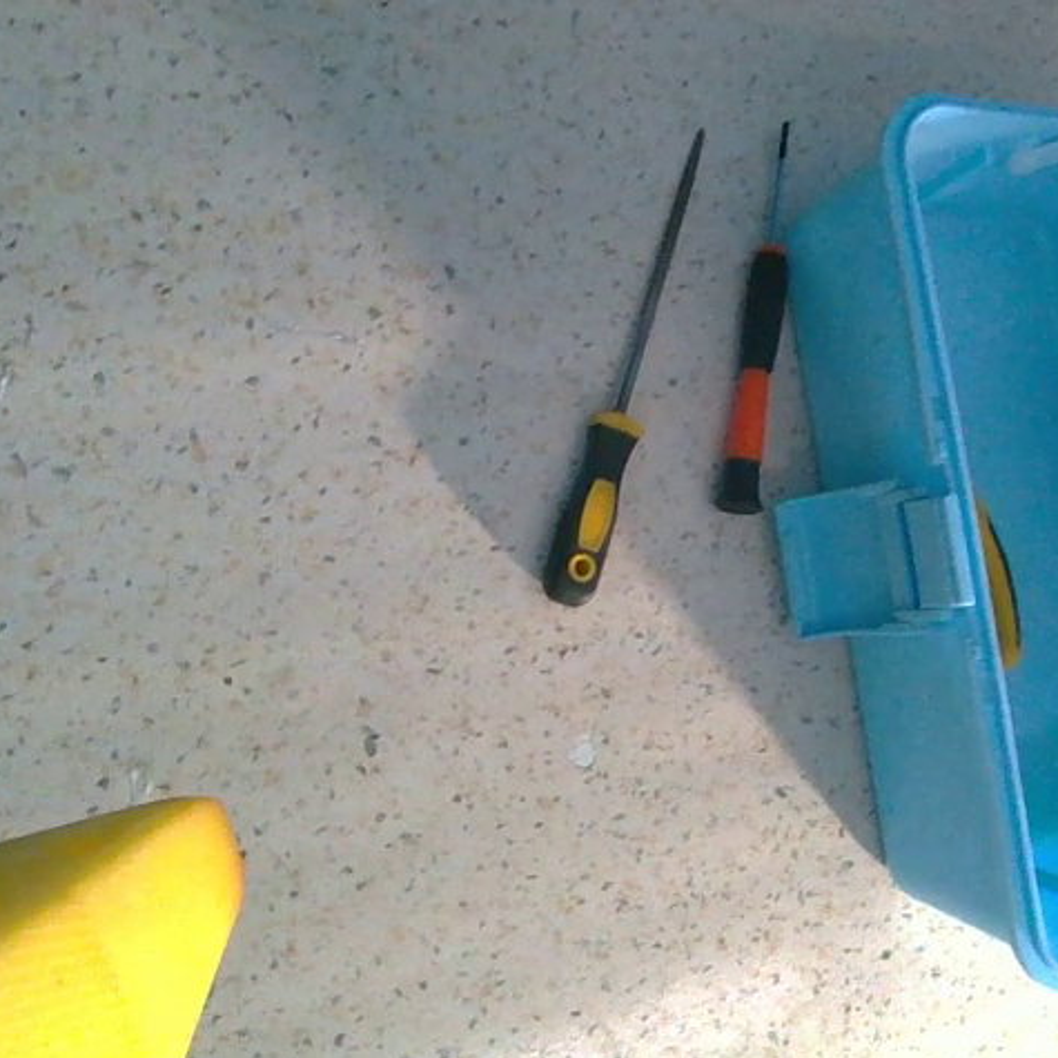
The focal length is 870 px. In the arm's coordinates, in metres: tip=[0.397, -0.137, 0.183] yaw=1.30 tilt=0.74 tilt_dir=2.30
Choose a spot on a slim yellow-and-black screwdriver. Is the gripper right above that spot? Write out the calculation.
Slim yellow-and-black screwdriver: at (584, 508)
Where the gripper would land: (403, 725)
Gap right in the picture ~ 0.048 m
Gap up in the picture ~ 0.064 m
Picture right, in the arm's axes = (cos(yaw), sin(yaw)) = (cos(1.30), sin(1.30)) = (0.267, 0.964)
Picture up, in the arm's axes = (-sin(yaw), cos(yaw)) = (-0.964, 0.267)
Move = gap right * picture right + gap up * picture up = 0.048 * (0.267, 0.964) + 0.064 * (-0.964, 0.267) = (-0.049, 0.063) m
Goal = tip + move = (0.397, -0.137) + (-0.049, 0.063) = (0.348, -0.074) m
Distance to move = sqrt((-0.049)**2 + 0.063**2) = 0.080 m
Lined up (within 0.02 m)? 0.080 >= 0.02, so no
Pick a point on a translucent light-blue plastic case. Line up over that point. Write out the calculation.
Translucent light-blue plastic case: at (845, 335)
Where the gripper would land: (403, 725)
Gap right in the picture ~ 0.128 m
Gap up in the picture ~ 0.124 m
Picture right, in the arm's axes = (cos(yaw), sin(yaw)) = (cos(1.30), sin(1.30)) = (0.267, 0.964)
Picture up, in the arm's axes = (-sin(yaw), cos(yaw)) = (-0.964, 0.267)
Move = gap right * picture right + gap up * picture up = 0.128 * (0.267, 0.964) + 0.124 * (-0.964, 0.267) = (-0.085, 0.157) m
Goal = tip + move = (0.397, -0.137) + (-0.085, 0.157) = (0.312, 0.020) m
Distance to move = sqrt((-0.085)**2 + 0.157**2) = 0.179 m
Lined up before the move (within 0.02 m)? 0.179 >= 0.02, so no
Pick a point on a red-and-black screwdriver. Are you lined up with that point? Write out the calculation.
Red-and-black screwdriver: at (747, 379)
Where the gripper would land: (403, 725)
Gap right in the picture ~ 0.106 m
Gap up in the picture ~ 0.114 m
Picture right, in the arm's axes = (cos(yaw), sin(yaw)) = (cos(1.30), sin(1.30)) = (0.267, 0.964)
Picture up, in the arm's axes = (-sin(yaw), cos(yaw)) = (-0.964, 0.267)
Move = gap right * picture right + gap up * picture up = 0.106 * (0.267, 0.964) + 0.114 * (-0.964, 0.267) = (-0.082, 0.133) m
Goal = tip + move = (0.397, -0.137) + (-0.082, 0.133) = (0.315, -0.004) m
Distance to move = sqrt((-0.082)**2 + 0.133**2) = 0.156 m
Lined up (within 0.02 m)? 0.156 >= 0.02, so no
